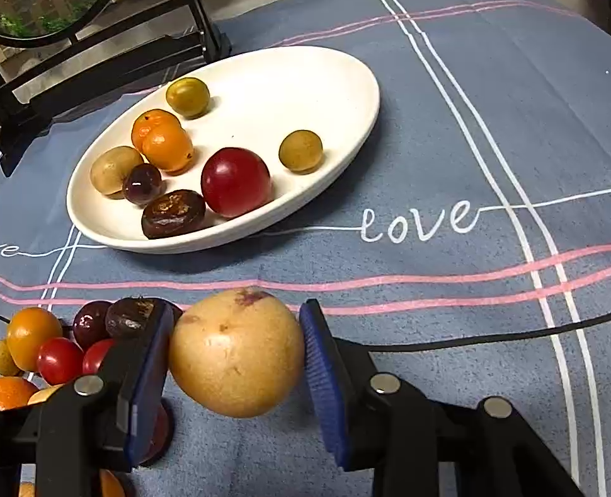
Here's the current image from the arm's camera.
Can you see whether the spot at pixel <356, 494> or the spot at pixel <530, 245> is farther from the camera? Answer in a sentence. Answer: Of the pair the spot at pixel <356, 494> and the spot at pixel <530, 245>, the one farther out is the spot at pixel <530, 245>.
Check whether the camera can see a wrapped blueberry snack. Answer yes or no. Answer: No.
Give the depth of the white oval ceramic plate seen at <344, 79> relative to the camera. Measure in centimetres. Answer in a sentence. Answer: The depth of the white oval ceramic plate seen at <344, 79> is 28.4 cm.
Where in the image do you see a purple blotch, and how far from the camera (in centimetres)? Answer: <250, 296>, 11.5 cm
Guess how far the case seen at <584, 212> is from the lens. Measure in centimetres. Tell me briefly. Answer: I can't see the case here.
